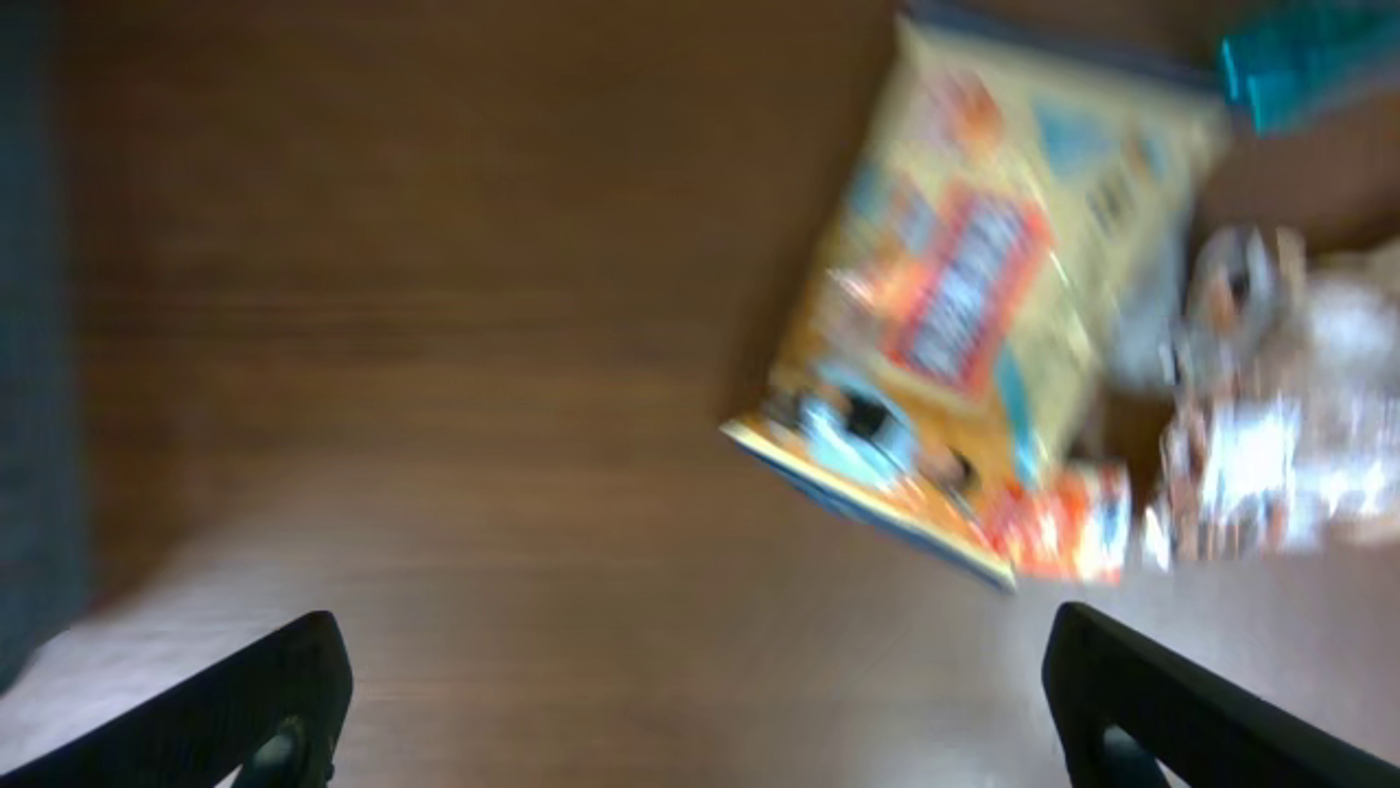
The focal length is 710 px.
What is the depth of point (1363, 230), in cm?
35.6
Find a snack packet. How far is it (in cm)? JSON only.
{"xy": [1042, 152], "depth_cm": 29.8}
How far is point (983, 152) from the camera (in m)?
0.30
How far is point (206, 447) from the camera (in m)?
0.34
